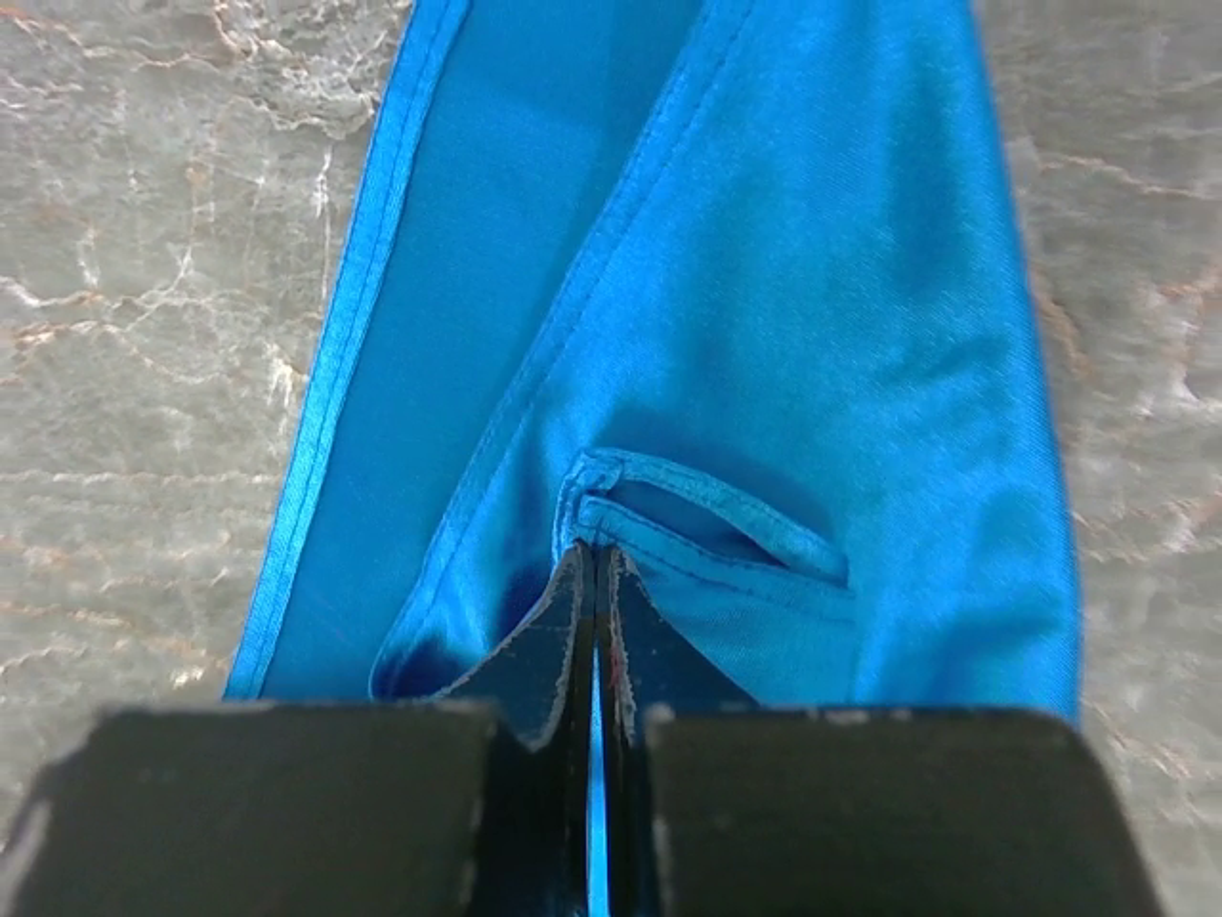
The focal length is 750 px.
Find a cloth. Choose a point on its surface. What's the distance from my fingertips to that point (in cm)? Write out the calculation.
Where the fingertips would meet: at (597, 565), depth ≈ 14.9 cm
Cloth: at (680, 300), depth ≈ 14.9 cm
Forward = object depth − fingertip depth = 14.9 − 14.9 = 0.0 cm
Right of the fingertips ≈ 1.6 cm
Down from the fingertips ≈ -5.3 cm
Straight-line distance = √(forward² + right² + down²) = √(0.0² + 1.6² + (-5.3)²) = 5.5 cm
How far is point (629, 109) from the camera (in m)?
0.136
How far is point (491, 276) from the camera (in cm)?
14.9
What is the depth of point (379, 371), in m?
0.158
